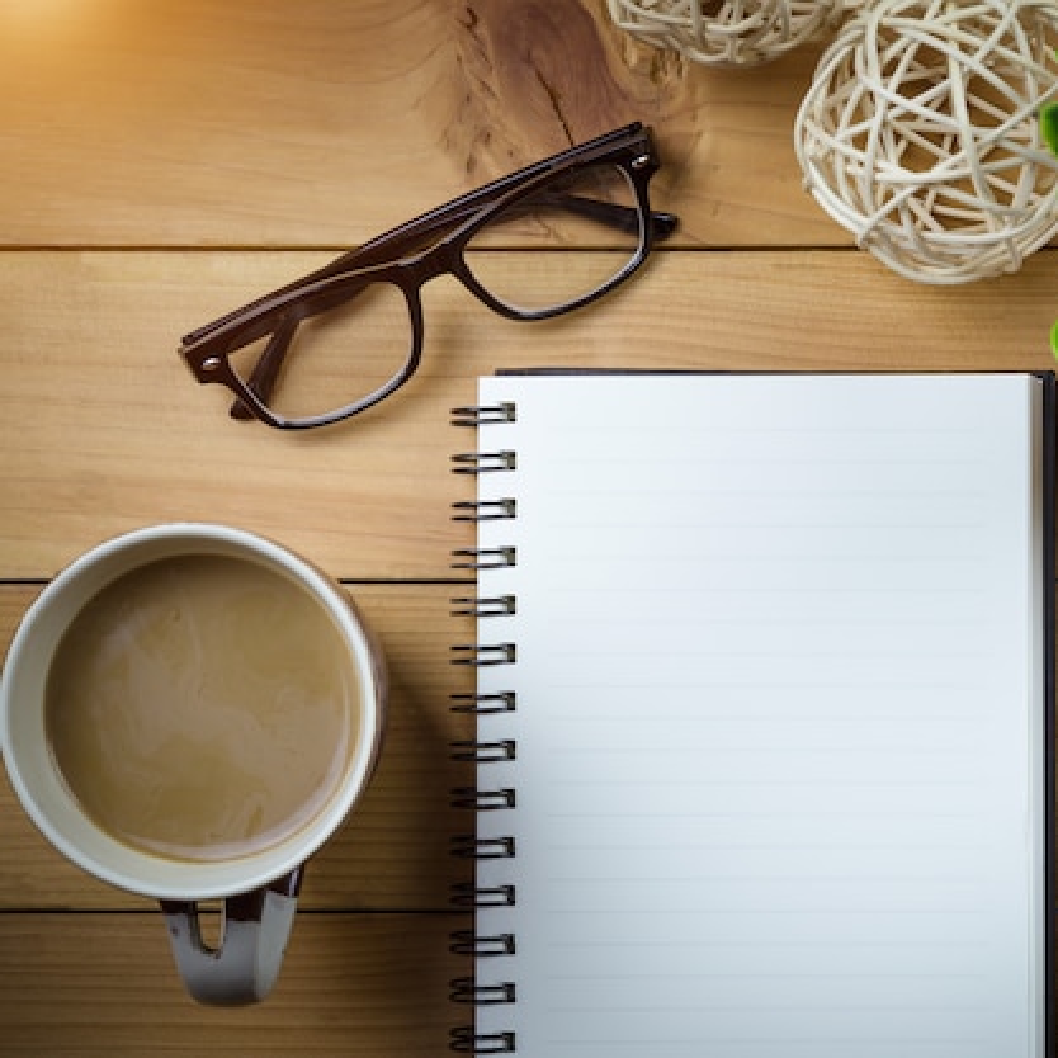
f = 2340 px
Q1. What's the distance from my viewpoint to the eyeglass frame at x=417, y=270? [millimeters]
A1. 631 millimeters

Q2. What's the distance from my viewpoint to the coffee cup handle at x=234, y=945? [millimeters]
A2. 580 millimeters

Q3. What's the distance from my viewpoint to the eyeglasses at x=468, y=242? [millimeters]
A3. 635 millimeters

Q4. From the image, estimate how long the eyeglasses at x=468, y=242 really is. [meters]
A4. 0.138 meters

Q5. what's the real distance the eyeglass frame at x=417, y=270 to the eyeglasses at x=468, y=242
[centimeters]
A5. 1.6 centimeters

